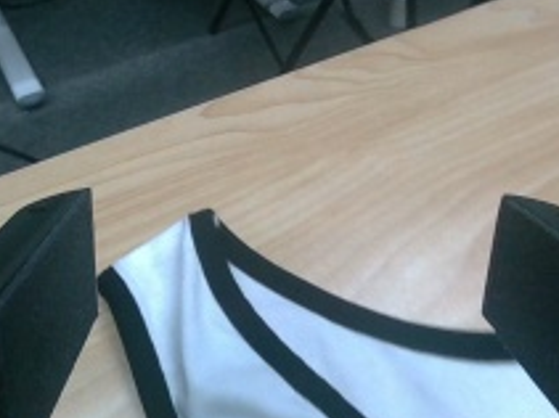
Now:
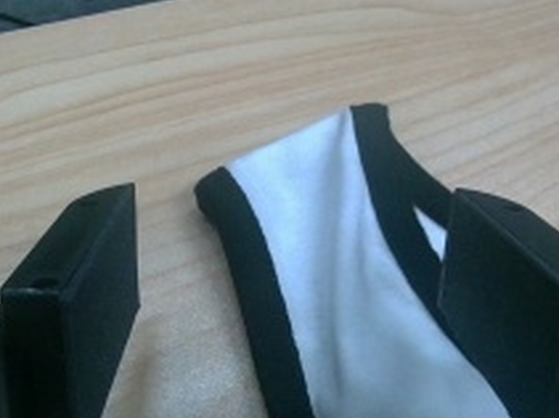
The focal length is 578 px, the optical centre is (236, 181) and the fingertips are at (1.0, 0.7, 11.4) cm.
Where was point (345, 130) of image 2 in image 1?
[185, 231]
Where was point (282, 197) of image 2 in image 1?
[152, 280]
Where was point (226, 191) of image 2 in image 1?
[115, 285]
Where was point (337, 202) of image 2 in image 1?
[181, 279]
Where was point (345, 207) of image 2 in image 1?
[185, 282]
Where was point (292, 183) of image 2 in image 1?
[157, 270]
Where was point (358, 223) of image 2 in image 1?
[196, 291]
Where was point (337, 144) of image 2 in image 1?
[181, 240]
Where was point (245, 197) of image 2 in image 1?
[126, 287]
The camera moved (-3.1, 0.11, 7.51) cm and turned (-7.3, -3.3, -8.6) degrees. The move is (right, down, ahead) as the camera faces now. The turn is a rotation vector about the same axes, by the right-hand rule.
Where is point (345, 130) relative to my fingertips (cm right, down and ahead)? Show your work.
In image 1: (185, 231)
Lens distortion: small
Corrected for the turn = (185, 231) rotated by (7.3, 3.3, 8.6) degrees = (217, 152)
Disparity in x = 217 - 345 = -128 px
Pixels from centre = 217 - 236 = -19 px
Depth = (focal length * move right - pixels from centre * move ahead) / disparity = (578 * (-3.1) - (-19) * 7.51) / (-128) = (-1791.8 - (-142.69)) / (-128) = -1649.11 / (-128) = 12.9 cm
Right of the camera = (x - centre x) * depth / focal length = (345 - 236) * 12.9 / 578 = 2.4 cm
Down from the camera = (y - centre y) * depth / focal length = (130 - 181) * 12.9 / 578 = -1.1 cm
From the fingertips = (right, down, depth) - fingertips = (2.4, -1.1, 12.9) - (1.0, 0.7, 11.4) = (1.4, -1.8, 1.5) cm
If I closed now, would that point be between the fingertips? no
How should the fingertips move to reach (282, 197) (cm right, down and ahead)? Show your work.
In image 1: (152, 280)
Lens distortion: small
Corrected for the turn = (152, 280) rotated by (7.3, 3.3, 8.6) degrees = (178, 194)
Disparity in x = 178 - 282 = -104 px
Pixels from centre = 178 - 236 = -58 px
Depth = (focal length * move right - pixels from centre * move ahead) / disparity = (578 * (-3.1) - (-58) * 7.51) / (-104) = (-1791.8 - (-435.58)) / (-104) = -1356.22 / (-104) = 13.0 cm
Right of the camera = (x - centre x) * depth / focal length = (282 - 236) * 13.0 / 578 = 1.0 cm
Down from the camera = (y - centre y) * depth / focal length = (197 - 181) * 13.0 / 578 = 0.4 cm
From the fingertips = (right, down, depth) - fingertips = (1.0, 0.4, 13.0) - (1.0, 0.7, 11.4) = (0.0, -0.3, 1.6) cm
If I closed now, would that point be between the fingertips? no
